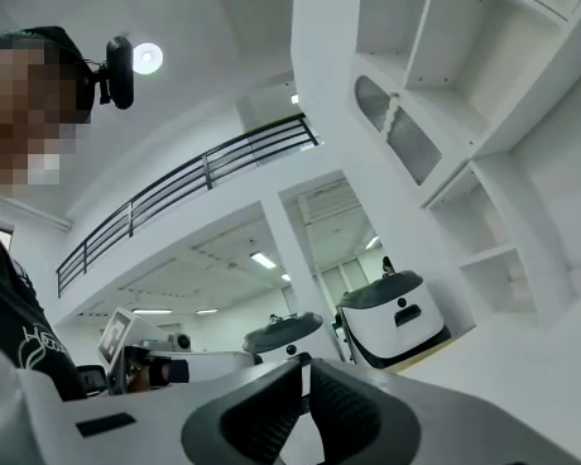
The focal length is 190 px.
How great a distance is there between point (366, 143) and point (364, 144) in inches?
1.94

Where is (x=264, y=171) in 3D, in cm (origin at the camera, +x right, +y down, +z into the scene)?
(-31.9, -75.7, 232.8)

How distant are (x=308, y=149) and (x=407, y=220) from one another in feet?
5.266

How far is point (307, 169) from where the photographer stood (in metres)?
2.255

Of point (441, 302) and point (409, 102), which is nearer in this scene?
point (409, 102)

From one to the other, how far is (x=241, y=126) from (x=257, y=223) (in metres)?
1.733

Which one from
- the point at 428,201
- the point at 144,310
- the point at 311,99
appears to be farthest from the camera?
the point at 144,310

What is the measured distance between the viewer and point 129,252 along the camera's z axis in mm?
2309

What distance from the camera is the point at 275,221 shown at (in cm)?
207.4

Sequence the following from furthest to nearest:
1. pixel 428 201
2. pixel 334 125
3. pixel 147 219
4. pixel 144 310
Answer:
1. pixel 144 310
2. pixel 147 219
3. pixel 334 125
4. pixel 428 201

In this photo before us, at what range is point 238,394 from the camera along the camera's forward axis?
0.187 feet

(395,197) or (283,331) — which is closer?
(283,331)

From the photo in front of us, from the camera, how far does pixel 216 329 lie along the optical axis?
435.4 cm

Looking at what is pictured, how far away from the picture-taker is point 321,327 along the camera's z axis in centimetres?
99.2

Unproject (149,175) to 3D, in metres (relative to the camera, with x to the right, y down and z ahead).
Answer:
(-2.595, -1.145, 3.120)

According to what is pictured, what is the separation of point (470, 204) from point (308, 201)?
89.50 inches

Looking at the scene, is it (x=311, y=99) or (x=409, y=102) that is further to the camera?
(x=311, y=99)

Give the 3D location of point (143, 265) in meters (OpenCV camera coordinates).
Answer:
(-2.138, 0.404, 2.356)

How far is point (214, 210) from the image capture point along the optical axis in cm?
225.3

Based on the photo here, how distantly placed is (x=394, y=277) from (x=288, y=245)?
1.169 metres

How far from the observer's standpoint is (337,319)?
4.271ft

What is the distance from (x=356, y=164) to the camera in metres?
1.757

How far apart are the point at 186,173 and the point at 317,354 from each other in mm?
3068
